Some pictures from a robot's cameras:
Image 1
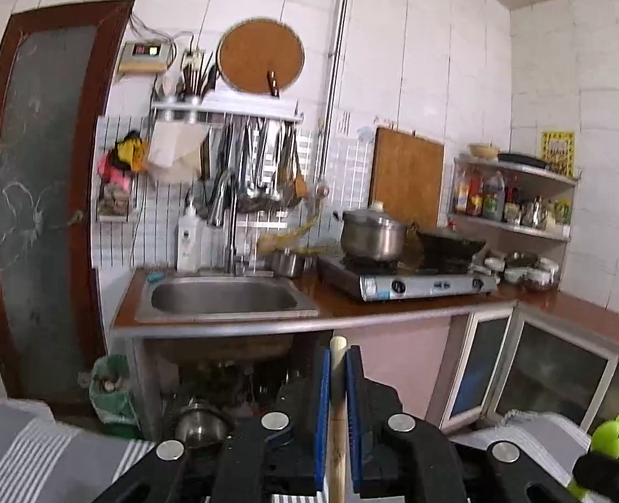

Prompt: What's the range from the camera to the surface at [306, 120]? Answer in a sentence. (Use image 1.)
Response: Seen from the camera, the surface at [306, 120] lies at a depth of 1366 mm.

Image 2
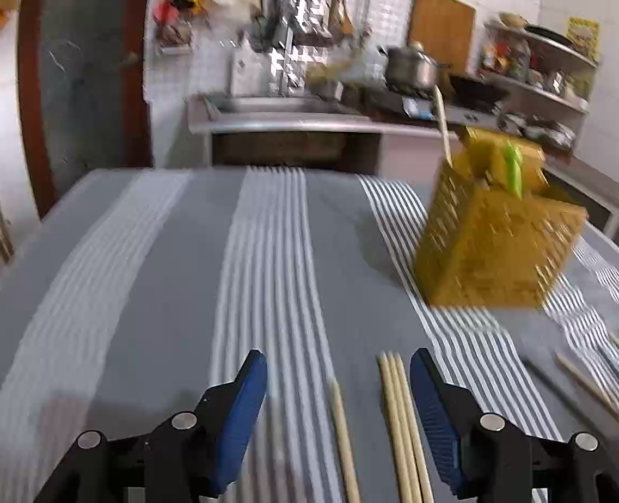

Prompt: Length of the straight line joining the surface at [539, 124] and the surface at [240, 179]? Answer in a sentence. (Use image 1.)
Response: The Euclidean distance from the surface at [539, 124] to the surface at [240, 179] measures 1818 mm.

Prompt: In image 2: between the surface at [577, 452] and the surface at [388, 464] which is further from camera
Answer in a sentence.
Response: Of the two, the surface at [577, 452] and the surface at [388, 464], the farther is the surface at [388, 464].

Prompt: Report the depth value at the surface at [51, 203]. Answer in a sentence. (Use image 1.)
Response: The surface at [51, 203] is at a depth of 1052 mm.

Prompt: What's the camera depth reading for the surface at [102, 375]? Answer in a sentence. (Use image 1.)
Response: Measured from the camera, the surface at [102, 375] is 1050 mm away.

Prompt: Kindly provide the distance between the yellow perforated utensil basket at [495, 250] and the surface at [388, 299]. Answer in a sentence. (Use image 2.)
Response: The 3D distance between the yellow perforated utensil basket at [495, 250] and the surface at [388, 299] comes to 111 mm.

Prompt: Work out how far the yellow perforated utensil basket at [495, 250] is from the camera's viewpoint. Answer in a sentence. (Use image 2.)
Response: The yellow perforated utensil basket at [495, 250] appears at a camera distance of 273 mm.

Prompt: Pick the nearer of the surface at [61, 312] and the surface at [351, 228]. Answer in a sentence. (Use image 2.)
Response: Of the surface at [61, 312] and the surface at [351, 228], nearest the camera position is the surface at [61, 312].

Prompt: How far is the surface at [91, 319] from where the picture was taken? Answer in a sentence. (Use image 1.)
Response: Looking through the camera, the surface at [91, 319] is about 1187 mm away.

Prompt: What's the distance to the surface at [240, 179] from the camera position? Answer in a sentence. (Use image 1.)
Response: The depth of the surface at [240, 179] is 1235 mm.

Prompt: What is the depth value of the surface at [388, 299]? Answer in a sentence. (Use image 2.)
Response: The estimated depth of the surface at [388, 299] from the camera is 308 mm.

